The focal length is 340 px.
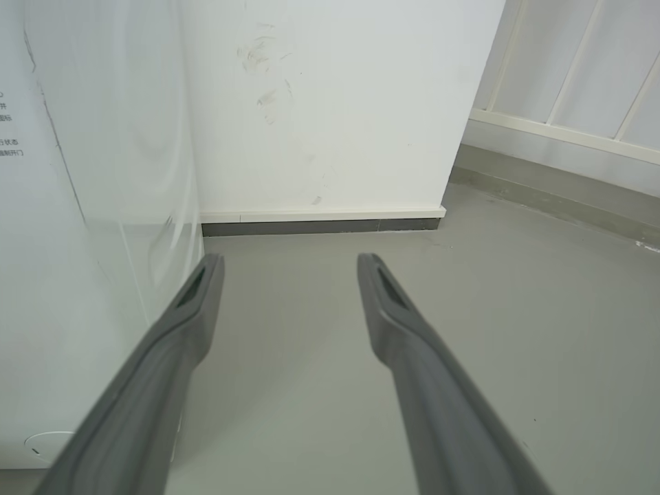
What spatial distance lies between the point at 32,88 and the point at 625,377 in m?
0.991

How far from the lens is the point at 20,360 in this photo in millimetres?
273

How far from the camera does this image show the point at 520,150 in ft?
4.916

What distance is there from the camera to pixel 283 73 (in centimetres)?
75.0

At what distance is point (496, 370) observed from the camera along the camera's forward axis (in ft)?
2.281

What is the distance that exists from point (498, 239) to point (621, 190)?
0.671 meters

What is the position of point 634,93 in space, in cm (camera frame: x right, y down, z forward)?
(103.9, -52.6, 123.4)

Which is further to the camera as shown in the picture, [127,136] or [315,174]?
[315,174]

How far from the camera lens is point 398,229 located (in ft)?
3.457

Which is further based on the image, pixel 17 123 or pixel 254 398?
pixel 254 398

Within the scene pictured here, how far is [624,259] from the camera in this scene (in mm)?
1081

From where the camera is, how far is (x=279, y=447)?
20.28 inches

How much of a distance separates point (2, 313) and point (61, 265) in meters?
0.080

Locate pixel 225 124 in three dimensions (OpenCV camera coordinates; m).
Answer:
(-0.251, -0.298, 0.787)

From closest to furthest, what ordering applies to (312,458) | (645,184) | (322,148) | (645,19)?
(312,458) < (322,148) < (645,19) < (645,184)

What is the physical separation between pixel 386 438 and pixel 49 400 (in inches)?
18.53

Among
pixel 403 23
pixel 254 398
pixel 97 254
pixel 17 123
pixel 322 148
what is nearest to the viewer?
pixel 17 123

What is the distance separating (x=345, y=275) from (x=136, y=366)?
0.809 metres

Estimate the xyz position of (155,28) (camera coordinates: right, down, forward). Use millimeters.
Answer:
(-225, -285, 405)

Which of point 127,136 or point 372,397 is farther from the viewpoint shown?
point 372,397

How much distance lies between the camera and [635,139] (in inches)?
50.88

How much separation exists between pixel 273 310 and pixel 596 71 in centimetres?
138.7

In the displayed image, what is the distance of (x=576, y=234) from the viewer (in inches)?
46.11
